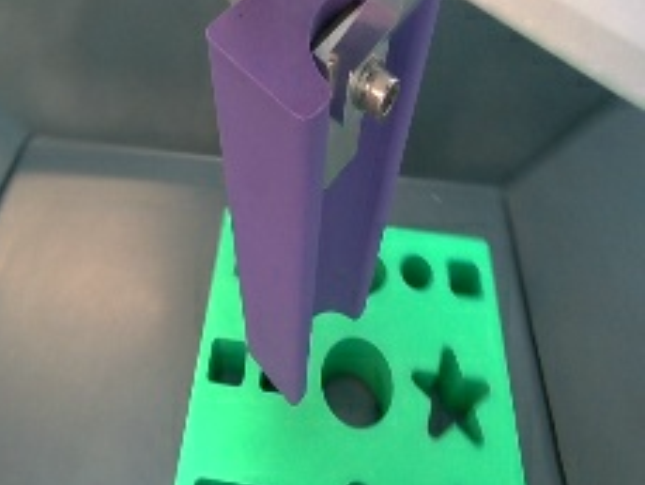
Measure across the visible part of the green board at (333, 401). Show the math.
True size ≈ 22.9 cm
Endpoints: (190, 401), (511, 401)
Apparent size = 511 - 190 = 321 px
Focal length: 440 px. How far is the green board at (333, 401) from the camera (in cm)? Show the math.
Depth = focal length × true size / apparent size = 440 × 22.9 / 321 = 31.4 cm
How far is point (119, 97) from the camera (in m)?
0.463
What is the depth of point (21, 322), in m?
0.395
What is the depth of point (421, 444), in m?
0.299
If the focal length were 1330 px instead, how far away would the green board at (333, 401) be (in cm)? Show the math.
Depth = focal length × true size / apparent size = 1330 × 22.9 / 321 = 94.9 cm
